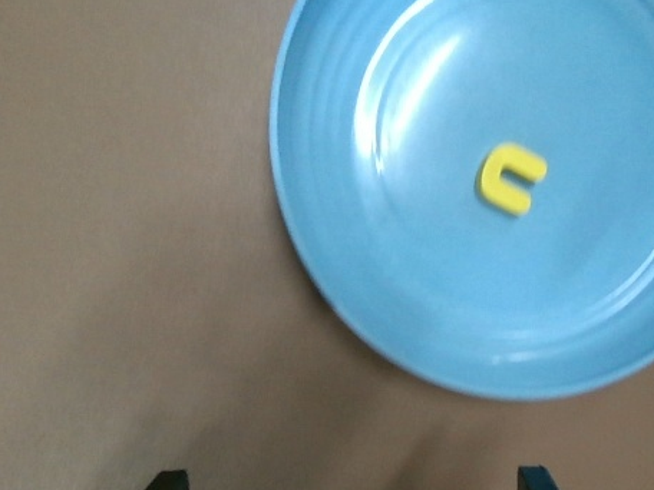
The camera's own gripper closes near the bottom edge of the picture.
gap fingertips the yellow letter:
121 millimetres
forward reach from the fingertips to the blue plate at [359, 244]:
57 millimetres
